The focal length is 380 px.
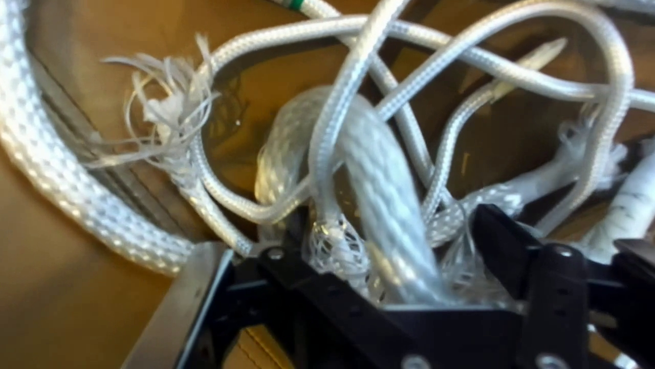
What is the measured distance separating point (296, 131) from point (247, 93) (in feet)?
0.09

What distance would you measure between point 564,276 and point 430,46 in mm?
92

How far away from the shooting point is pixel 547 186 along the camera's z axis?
0.16 meters

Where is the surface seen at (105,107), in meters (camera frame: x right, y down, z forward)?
(-0.086, -0.030, 0.146)

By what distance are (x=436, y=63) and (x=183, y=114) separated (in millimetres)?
97

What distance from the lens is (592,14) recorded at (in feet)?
0.44

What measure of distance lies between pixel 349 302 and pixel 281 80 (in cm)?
9.4

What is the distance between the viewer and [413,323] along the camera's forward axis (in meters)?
0.09

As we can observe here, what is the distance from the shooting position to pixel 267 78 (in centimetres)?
14.8

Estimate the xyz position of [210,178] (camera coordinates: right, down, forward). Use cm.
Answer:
(-4.8, -0.3, 15.5)

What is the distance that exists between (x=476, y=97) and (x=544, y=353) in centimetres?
10.7

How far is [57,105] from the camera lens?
141 mm

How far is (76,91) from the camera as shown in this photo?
0.14 m

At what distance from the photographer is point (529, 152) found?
0.534 ft

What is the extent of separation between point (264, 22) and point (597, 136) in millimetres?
135

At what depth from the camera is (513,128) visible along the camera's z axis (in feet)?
0.53

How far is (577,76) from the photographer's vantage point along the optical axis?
0.15 meters

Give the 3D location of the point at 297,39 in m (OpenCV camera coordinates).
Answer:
(-0.011, -0.054, 0.139)
